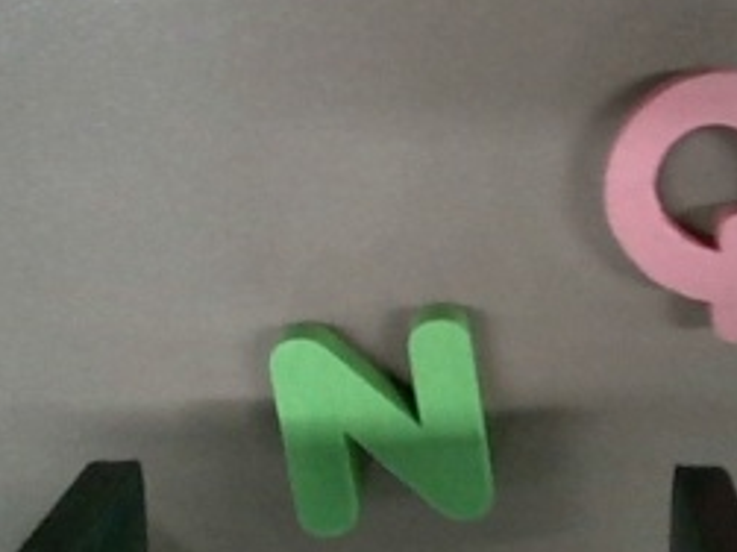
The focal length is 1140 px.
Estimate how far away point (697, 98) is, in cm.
15.8
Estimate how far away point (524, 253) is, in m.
0.171
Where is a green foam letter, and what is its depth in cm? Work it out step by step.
Pixel: (345, 412)
Opposite edges: (282, 435), (483, 409)
Size in pixels = √((483 - 282)² + (435 - 409)²) = 203 px
Physical size ≈ 3.0 cm
Distance from the camera = focal length × physical size / size in pixels = 1140 × 3.0 / 203 = 16.8 cm
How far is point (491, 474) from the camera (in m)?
0.174
